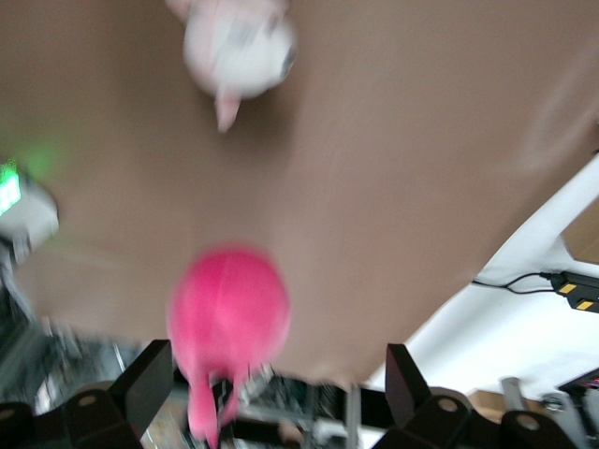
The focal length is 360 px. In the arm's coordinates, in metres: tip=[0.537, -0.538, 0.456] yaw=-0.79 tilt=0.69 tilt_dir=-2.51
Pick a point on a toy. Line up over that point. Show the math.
Toy: at (240, 41)
Spot straight below the gripper: (332, 43)
Offset right in the picture ≈ -0.096 m
Offset up in the picture ≈ 0.032 m
Picture right, in the arm's axes = (cos(yaw), sin(yaw)) = (cos(-0.79), sin(-0.79)) = (0.704, -0.710)
Picture up, in the arm's axes = (-sin(yaw), cos(yaw)) = (0.710, 0.704)
Move = offset right × picture right + offset up × picture up = -0.096 × (0.704, -0.710) + 0.032 × (0.710, 0.704) = (-0.045, 0.091) m
New position = tip + move = (0.537, -0.538) + (-0.045, 0.091) = (0.492, -0.447) m
Length of the move = √((-0.045)² + 0.091²) = 0.102 m
Lined up to begin with (within 0.02 m)? 0.102 ≥ 0.02, so no
